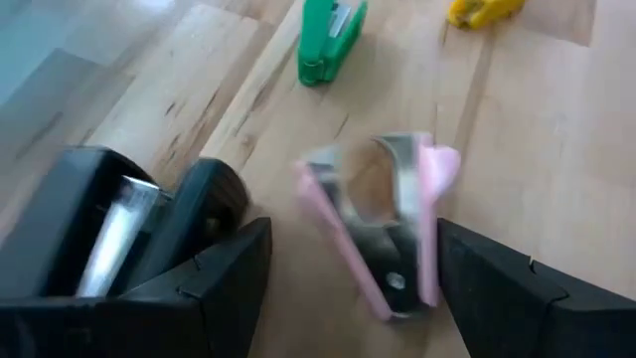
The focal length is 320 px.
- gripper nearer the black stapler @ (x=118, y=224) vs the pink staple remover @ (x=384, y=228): the pink staple remover
